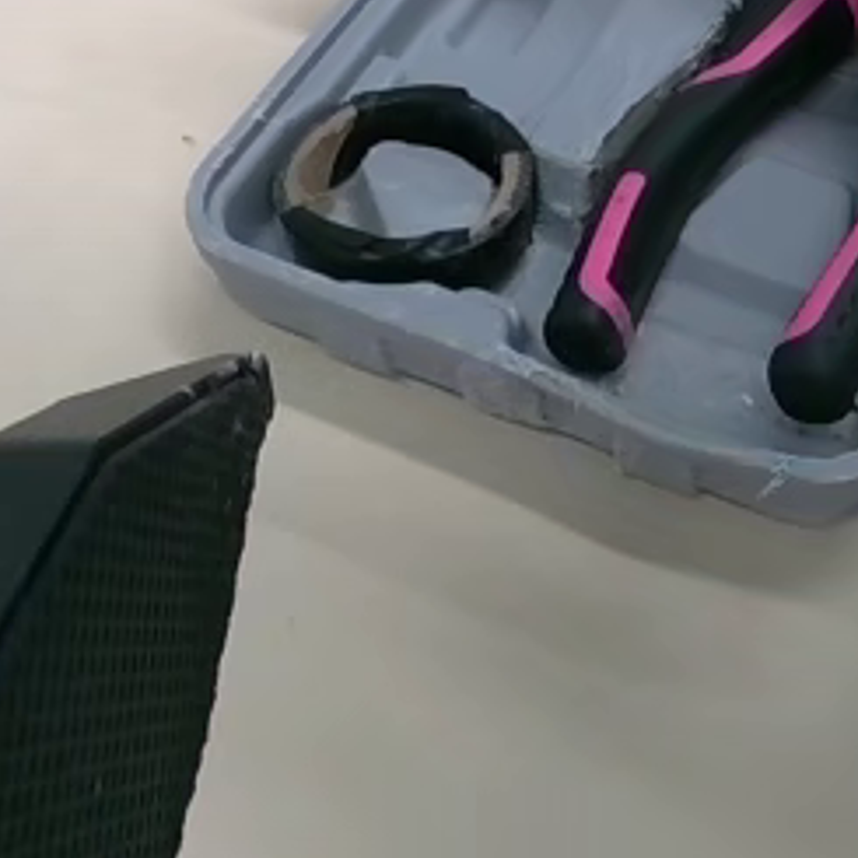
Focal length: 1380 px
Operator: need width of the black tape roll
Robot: It's about 43 mm across.
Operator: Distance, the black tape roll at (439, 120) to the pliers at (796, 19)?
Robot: Looks like 66 mm.
